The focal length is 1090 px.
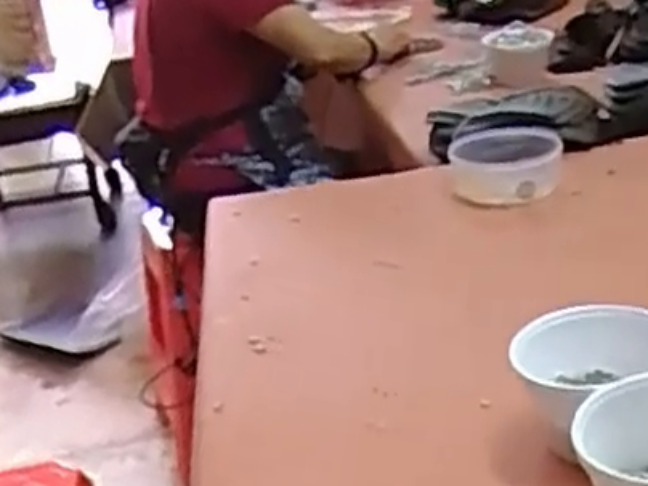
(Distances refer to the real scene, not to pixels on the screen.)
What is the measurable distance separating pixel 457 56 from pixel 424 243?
0.820 meters

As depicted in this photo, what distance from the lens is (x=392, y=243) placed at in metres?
1.235

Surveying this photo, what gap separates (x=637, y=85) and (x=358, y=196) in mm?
438

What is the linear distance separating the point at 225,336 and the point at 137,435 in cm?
147.0

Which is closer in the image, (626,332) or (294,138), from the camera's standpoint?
(626,332)

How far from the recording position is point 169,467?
2406 mm

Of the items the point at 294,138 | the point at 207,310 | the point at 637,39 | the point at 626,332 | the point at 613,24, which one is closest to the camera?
the point at 626,332

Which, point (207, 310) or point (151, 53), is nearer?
point (207, 310)

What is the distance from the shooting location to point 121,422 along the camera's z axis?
2595mm

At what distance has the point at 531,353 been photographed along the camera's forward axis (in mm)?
860

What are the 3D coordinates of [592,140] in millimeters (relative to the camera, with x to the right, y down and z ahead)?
(357, -136, 1416)

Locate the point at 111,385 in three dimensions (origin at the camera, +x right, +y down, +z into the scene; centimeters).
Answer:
(-49.2, 33.3, 271.7)

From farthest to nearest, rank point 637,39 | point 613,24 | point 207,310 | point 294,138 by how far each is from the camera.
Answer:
1. point 294,138
2. point 613,24
3. point 637,39
4. point 207,310

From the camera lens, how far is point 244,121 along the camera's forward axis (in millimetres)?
2134

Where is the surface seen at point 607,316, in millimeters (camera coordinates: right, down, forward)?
(223, 59, 845)

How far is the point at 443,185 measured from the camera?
1352 mm

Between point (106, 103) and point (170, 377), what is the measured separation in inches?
39.63

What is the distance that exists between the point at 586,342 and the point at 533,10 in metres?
1.374

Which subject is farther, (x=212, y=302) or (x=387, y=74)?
(x=387, y=74)

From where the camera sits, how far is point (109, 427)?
2.623m

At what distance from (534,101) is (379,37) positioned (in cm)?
69.0

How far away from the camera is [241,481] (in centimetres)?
87.2

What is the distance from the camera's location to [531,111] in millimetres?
1444
